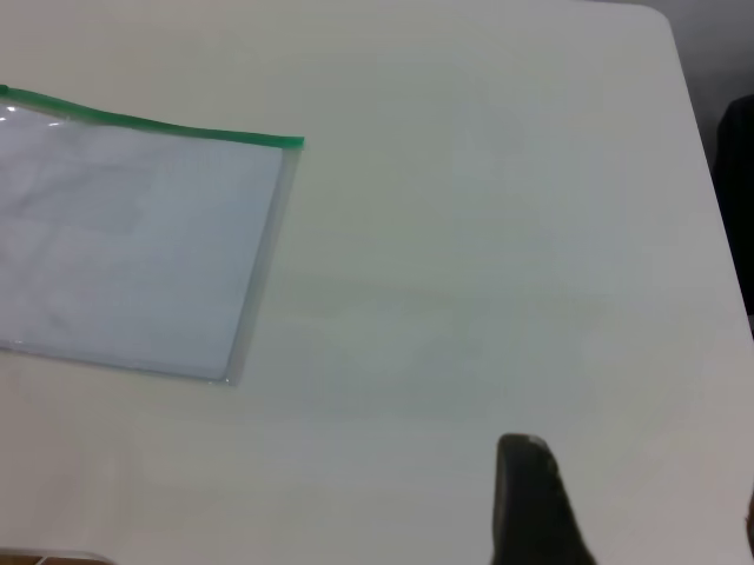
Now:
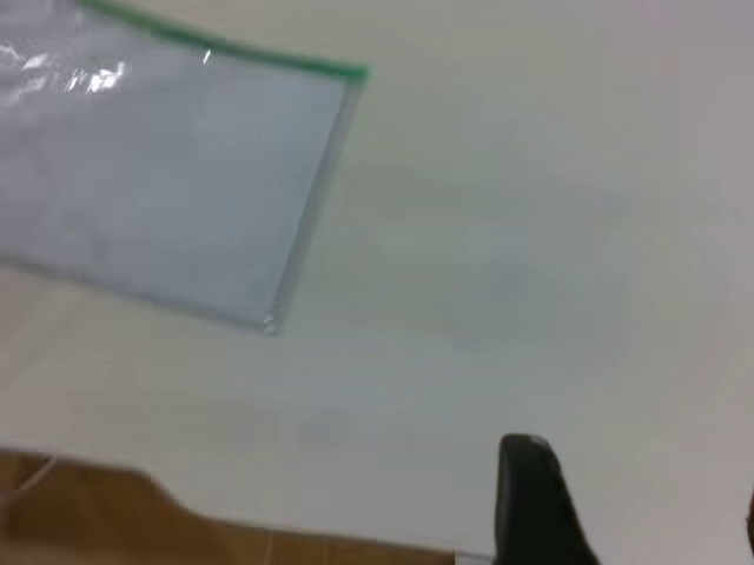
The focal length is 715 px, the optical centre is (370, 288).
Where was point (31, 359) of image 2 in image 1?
out of view
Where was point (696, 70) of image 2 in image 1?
[629, 140]
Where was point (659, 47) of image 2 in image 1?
[592, 122]
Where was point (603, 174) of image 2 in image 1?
[551, 237]
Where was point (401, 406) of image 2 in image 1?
[373, 468]
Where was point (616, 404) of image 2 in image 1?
[582, 453]
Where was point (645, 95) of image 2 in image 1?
[583, 165]
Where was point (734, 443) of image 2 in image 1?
[699, 484]
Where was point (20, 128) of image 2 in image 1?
out of view
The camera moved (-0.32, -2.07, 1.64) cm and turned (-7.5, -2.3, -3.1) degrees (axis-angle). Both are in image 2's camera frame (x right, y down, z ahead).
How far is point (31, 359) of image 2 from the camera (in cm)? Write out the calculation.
Same point in image 1: out of view, so can't triangulate
Depth ≈ 47.4 cm
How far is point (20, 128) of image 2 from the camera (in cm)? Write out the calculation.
Same point in image 1: out of view, so can't triangulate
Depth ≈ 54.3 cm
